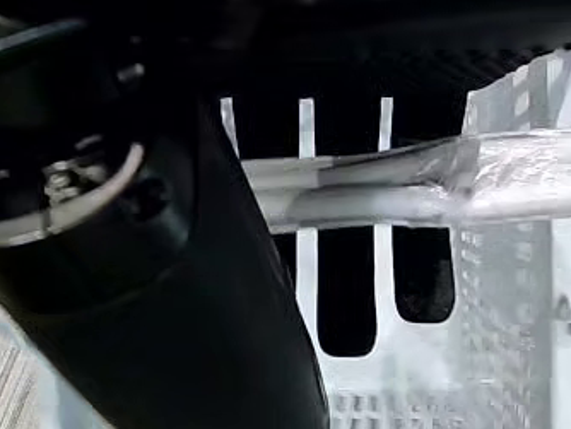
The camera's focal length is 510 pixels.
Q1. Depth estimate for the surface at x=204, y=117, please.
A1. 2.5 in

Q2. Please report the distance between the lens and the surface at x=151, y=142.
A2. 2.2 in

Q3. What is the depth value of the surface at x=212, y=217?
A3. 2.4 in

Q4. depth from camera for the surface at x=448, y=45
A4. 2.4 in

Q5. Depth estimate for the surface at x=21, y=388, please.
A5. 25.7 in

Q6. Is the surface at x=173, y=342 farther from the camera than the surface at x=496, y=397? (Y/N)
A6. N

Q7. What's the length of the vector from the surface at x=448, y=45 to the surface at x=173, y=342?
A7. 1.9 in

